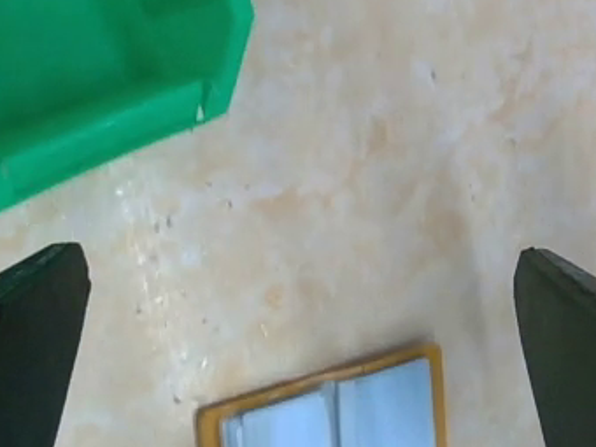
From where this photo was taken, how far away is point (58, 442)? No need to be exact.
The estimated depth of point (58, 442) from the camera is 35 cm.
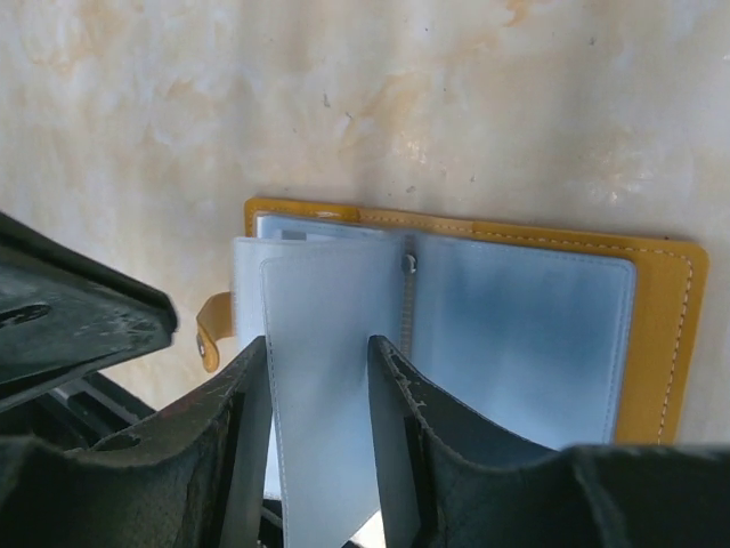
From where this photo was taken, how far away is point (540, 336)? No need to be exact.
The estimated depth of point (540, 336) from the camera is 15 cm.
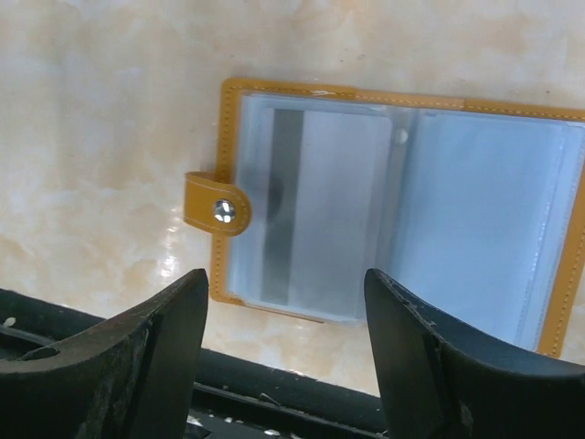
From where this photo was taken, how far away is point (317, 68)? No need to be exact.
The estimated depth of point (317, 68) from the camera is 17 cm.
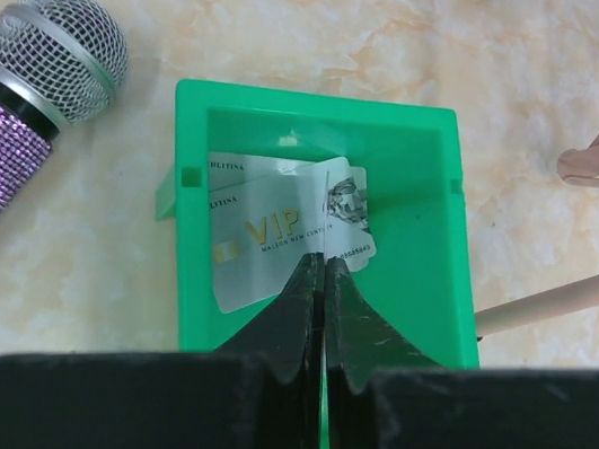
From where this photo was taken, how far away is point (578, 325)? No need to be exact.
The estimated depth of point (578, 325) from the camera is 33 cm.
